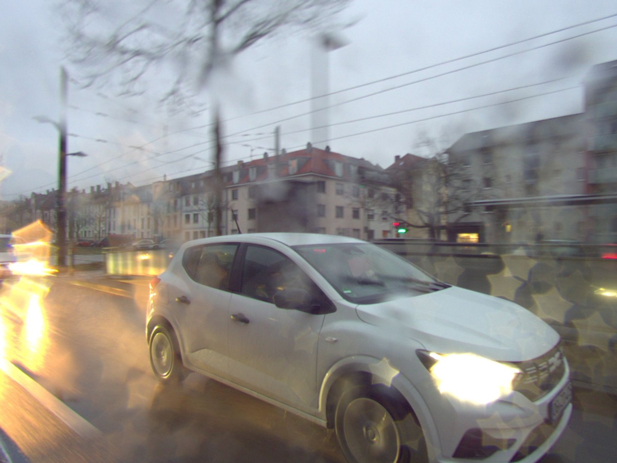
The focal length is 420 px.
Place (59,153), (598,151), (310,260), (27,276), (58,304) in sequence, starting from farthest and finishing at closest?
(598,151), (59,153), (27,276), (58,304), (310,260)

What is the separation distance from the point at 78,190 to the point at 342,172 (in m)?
45.8

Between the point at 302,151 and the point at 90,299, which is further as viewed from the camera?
the point at 302,151

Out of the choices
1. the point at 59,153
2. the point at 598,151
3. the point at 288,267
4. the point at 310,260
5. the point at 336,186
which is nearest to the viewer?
the point at 310,260

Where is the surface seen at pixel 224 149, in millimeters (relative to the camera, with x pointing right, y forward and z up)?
(-2052, 10276, 1959)

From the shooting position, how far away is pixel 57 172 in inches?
696

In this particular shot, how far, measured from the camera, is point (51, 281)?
1462 centimetres

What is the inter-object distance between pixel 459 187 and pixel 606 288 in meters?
37.7

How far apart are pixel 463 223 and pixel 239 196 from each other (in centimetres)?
3434

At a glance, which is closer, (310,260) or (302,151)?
(310,260)

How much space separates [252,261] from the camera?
3.65 meters

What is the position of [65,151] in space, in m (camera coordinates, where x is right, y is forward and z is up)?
(-10.21, 17.91, 3.28)

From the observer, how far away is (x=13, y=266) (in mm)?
13600

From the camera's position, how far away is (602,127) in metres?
34.1

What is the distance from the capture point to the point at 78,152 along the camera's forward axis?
18.3m

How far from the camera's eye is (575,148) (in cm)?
3900

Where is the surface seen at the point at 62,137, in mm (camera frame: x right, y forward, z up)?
(-10265, 17762, 3831)

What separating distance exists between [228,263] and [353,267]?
131 cm

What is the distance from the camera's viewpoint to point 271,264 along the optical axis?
417cm

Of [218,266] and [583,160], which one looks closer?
[218,266]

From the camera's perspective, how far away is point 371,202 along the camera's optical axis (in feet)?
114

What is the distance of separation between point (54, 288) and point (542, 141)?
43.5m

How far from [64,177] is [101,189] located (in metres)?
29.6
